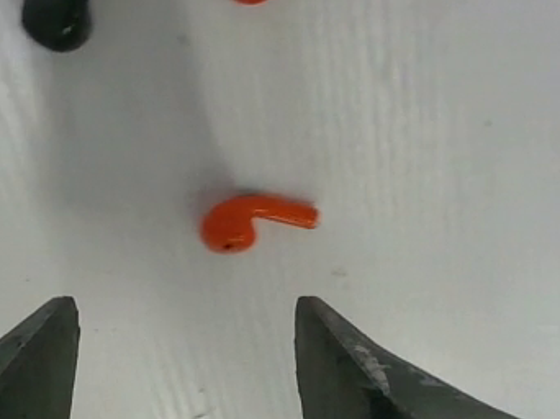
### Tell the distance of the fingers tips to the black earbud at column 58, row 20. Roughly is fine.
Approximately 3 inches.

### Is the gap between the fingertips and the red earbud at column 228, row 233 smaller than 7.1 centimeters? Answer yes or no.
Yes.

